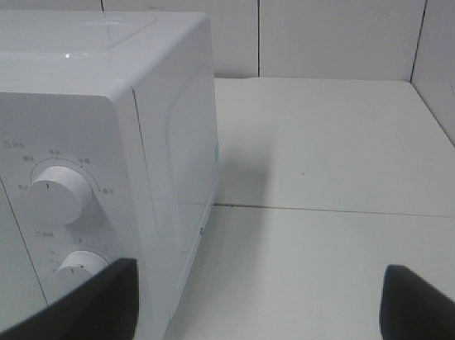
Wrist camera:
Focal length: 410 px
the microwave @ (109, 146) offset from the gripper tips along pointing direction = 16 centimetres
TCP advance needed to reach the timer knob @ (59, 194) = 15 centimetres
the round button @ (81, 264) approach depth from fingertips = 17 centimetres
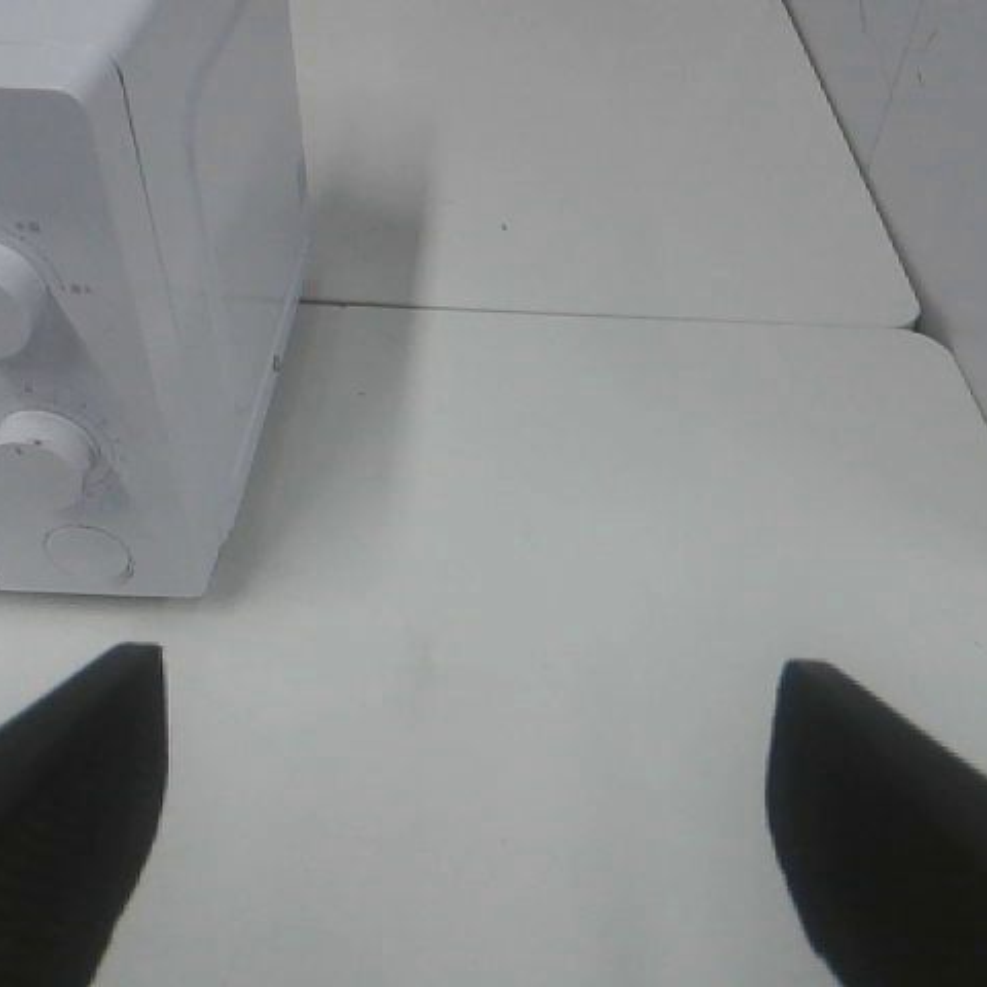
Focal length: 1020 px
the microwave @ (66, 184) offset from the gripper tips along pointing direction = 23 centimetres
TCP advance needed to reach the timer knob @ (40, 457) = 25 centimetres
